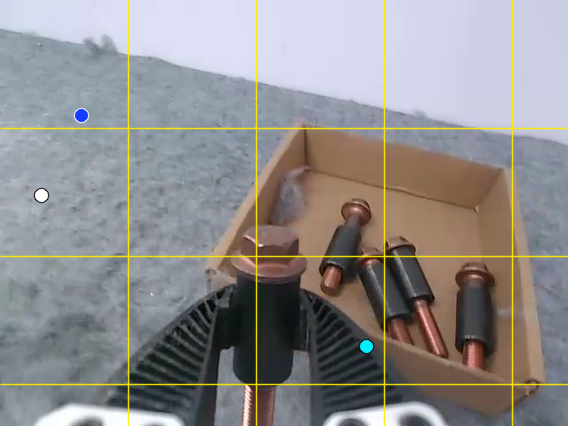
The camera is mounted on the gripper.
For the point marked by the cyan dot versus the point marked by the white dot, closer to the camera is the point marked by the cyan dot.
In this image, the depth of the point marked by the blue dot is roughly 39cm.
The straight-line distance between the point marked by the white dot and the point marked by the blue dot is 11cm.
